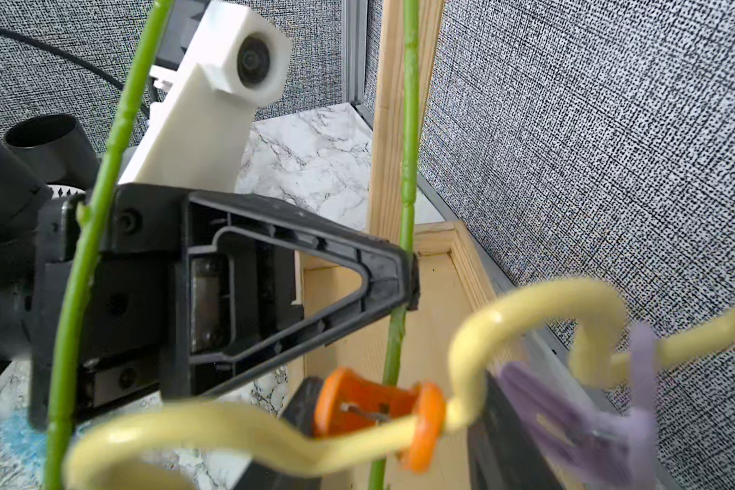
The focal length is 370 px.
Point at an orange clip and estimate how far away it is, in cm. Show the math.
Location: (340, 413)
Edge pixels: (320, 392), (440, 433)
Size in pixels = √((440 - 320)² + (433 - 392)²) = 127 px
Real size ≈ 2.7 cm
Depth = focal length · real size / size in pixels = 370 · 2.7 / 127 = 7.9 cm
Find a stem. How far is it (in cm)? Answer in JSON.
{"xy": [93, 216], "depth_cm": 10.1}
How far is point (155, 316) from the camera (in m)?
0.118
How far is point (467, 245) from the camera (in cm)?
48.3
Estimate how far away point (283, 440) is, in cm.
6.8
